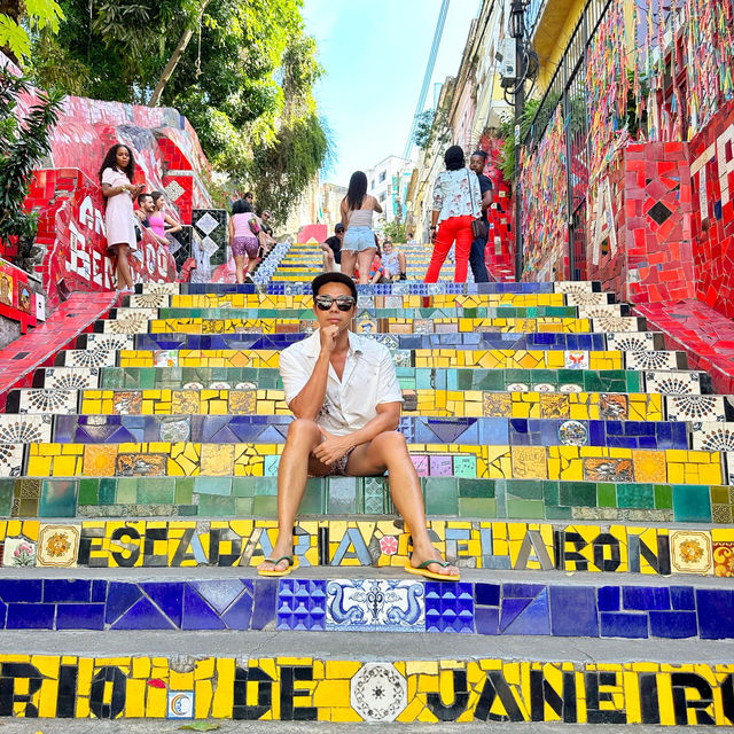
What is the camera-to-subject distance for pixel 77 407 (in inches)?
166

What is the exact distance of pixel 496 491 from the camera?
3234 mm

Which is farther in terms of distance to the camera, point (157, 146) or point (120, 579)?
point (157, 146)

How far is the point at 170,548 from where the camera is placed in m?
2.88

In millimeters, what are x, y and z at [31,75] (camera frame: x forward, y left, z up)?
(8648, 3952, 3438)

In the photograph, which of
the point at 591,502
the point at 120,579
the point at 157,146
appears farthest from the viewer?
the point at 157,146

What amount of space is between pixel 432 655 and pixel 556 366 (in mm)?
2980

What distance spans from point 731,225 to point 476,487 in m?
2.82

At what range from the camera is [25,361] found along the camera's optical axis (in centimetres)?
461

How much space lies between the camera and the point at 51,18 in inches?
151

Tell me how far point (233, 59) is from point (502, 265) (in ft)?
25.8

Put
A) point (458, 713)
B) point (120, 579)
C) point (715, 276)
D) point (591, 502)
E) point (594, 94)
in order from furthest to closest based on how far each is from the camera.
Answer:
point (594, 94) > point (715, 276) > point (591, 502) > point (120, 579) > point (458, 713)

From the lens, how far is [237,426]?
156 inches

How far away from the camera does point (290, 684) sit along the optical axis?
6.83ft

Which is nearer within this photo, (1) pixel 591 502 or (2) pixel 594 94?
(1) pixel 591 502

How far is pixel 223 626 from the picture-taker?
2.45 meters

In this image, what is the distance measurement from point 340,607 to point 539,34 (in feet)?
49.4

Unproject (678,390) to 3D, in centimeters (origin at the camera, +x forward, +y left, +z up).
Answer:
(430, -182, -14)

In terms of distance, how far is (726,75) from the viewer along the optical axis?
15.8ft

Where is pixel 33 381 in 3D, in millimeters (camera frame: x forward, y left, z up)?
(4465, 2026, -87)

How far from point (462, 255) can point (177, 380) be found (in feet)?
12.0

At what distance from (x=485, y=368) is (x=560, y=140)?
5.00 metres
